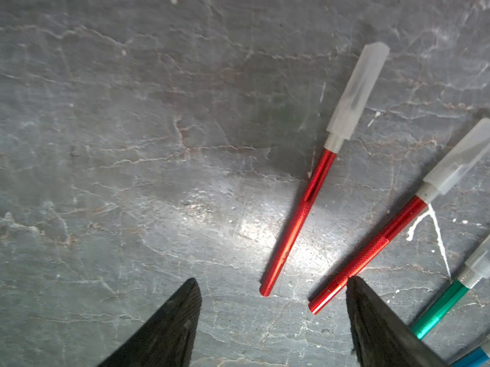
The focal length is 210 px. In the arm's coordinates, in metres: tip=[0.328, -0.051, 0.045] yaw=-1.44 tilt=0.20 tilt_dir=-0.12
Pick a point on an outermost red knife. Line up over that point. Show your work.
Outermost red knife: at (299, 219)
Spot straight below the gripper: (271, 247)
Gap right in the image: about 0.016 m
Gap up in the image: about 0.021 m
Image right, in the arm's axes = (cos(yaw), sin(yaw)) = (cos(-1.44), sin(-1.44)) = (0.130, -0.991)
Image up, in the arm's axes = (-sin(yaw), cos(yaw)) = (0.991, 0.130)
Move = gap right * image right + gap up * image up = 0.016 * (0.130, -0.991) + 0.021 * (0.991, 0.130) = (0.023, -0.013) m
New position = tip + move = (0.328, -0.051) + (0.023, -0.013) = (0.351, -0.064) m
Distance to move = sqrt(0.023^2 + (-0.013)^2) = 0.026 m
Lined up already (within 0.02 m)? 0.026 >= 0.02, so no
